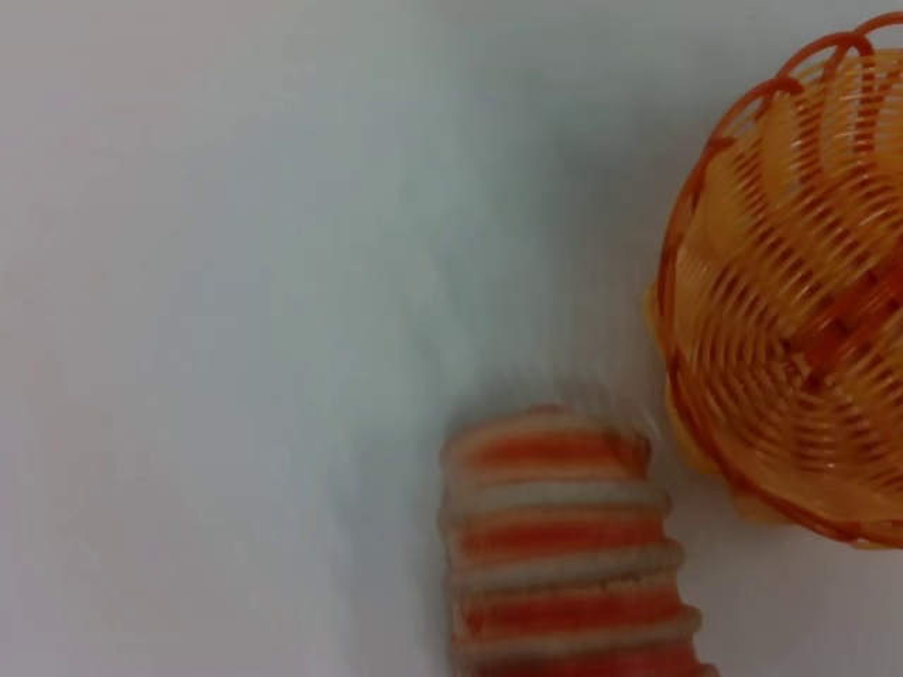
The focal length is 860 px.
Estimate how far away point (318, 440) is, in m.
0.226
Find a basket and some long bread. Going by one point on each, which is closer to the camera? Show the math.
Basket: pixel (804, 312), depth ≈ 25.2 cm
Long bread: pixel (563, 564), depth ≈ 19.1 cm
Depths: 19.1 < 25.2
Answer: long bread
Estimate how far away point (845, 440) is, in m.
0.240
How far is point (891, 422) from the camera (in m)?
0.244
